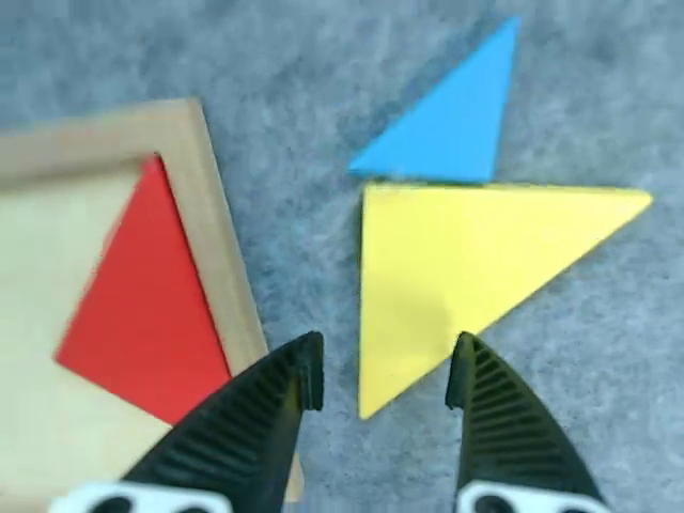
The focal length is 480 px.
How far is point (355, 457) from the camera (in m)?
0.15
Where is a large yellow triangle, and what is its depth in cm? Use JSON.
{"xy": [454, 255], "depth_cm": 12.2}
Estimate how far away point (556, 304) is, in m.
0.13
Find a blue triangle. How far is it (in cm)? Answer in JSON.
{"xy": [445, 141], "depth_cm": 11.0}
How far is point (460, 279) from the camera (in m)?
0.12
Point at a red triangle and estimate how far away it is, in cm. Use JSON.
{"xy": [141, 339], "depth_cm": 13.1}
